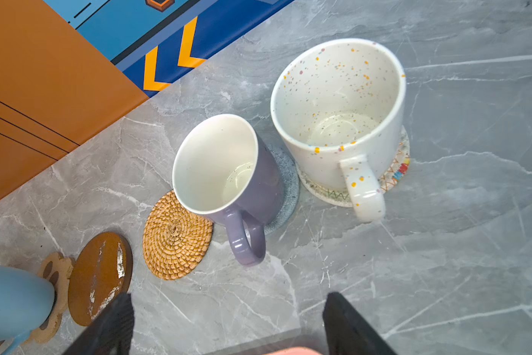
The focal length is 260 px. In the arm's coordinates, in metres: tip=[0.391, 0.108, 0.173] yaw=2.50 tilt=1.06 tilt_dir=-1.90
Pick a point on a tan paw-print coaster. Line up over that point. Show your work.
Tan paw-print coaster: at (54, 274)
Going straight down, the gripper lands at: (320, 309)
Gap right in the image ≈ -0.388 m
Gap up in the image ≈ 0.048 m
Image right, in the arm's axes = (cos(yaw), sin(yaw)) = (cos(2.50), sin(2.50)) = (-0.801, 0.598)
Image up, in the arm's axes = (-sin(yaw), cos(yaw)) = (-0.598, -0.801)
Move = gap right × image right + gap up × image up = -0.388 × (-0.801, 0.598) + 0.048 × (-0.598, -0.801) = (0.282, -0.270) m
New position = tip + move = (0.391, 0.108) + (0.282, -0.270) = (0.673, -0.162) m
Length of the move = √(0.282² + (-0.270)²) = 0.390 m
Lined up before moving (within 0.02 m)? 0.390 ≥ 0.02, so no
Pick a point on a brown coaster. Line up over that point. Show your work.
Brown coaster: at (99, 278)
Going straight down, the gripper lands at: (320, 309)
Gap right in the image ≈ -0.276 m
Gap up in the image ≈ 0.037 m
Image right, in the arm's axes = (cos(yaw), sin(yaw)) = (cos(2.50), sin(2.50)) = (-0.801, 0.598)
Image up, in the arm's axes = (-sin(yaw), cos(yaw)) = (-0.598, -0.801)
Move = gap right × image right + gap up × image up = -0.276 × (-0.801, 0.598) + 0.037 × (-0.598, -0.801) = (0.199, -0.195) m
New position = tip + move = (0.391, 0.108) + (0.199, -0.195) = (0.590, -0.087) m
Length of the move = √(0.199² + (-0.195)²) = 0.279 m
Lined up before moving (within 0.02 m)? 0.279 ≥ 0.02, so no
